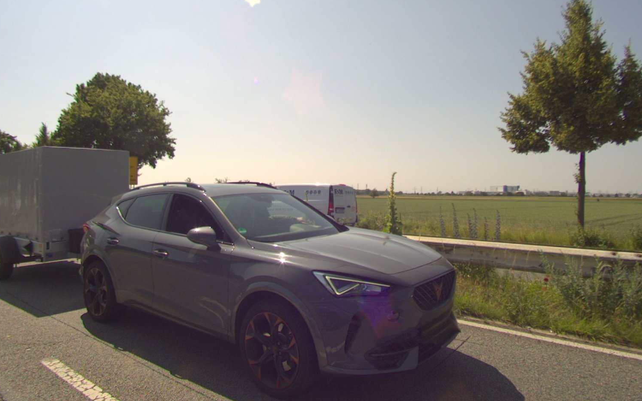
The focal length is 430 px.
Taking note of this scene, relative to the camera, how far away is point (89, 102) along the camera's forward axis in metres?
34.2

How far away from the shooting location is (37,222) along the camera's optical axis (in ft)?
19.6

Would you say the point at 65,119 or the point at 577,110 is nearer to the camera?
the point at 577,110

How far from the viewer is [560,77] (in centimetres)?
1664

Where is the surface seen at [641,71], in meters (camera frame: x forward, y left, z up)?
(16.91, -12.04, 4.79)

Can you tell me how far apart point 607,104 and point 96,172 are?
16844 mm

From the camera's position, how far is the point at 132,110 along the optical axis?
120 feet

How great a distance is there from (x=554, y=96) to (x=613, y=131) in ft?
7.84

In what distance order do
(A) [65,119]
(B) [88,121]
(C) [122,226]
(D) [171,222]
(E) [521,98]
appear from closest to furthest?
(D) [171,222] < (C) [122,226] < (E) [521,98] < (B) [88,121] < (A) [65,119]

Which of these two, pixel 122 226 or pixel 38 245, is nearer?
pixel 122 226

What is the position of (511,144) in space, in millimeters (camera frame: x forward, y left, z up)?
(19108, -8176, 2371)

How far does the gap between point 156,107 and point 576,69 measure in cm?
3696

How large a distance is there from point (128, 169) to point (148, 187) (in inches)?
114

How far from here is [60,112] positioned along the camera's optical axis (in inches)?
1383

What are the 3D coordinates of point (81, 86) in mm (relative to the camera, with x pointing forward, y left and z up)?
(37243, 22124, 10216)

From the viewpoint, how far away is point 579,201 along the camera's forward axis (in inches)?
713

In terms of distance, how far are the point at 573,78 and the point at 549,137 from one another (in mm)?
2603

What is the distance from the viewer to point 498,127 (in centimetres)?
1997

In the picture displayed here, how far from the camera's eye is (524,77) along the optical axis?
19149 mm

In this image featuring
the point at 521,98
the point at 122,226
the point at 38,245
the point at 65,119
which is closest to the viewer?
the point at 122,226

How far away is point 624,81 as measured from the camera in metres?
17.3

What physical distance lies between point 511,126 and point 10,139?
75.9 m
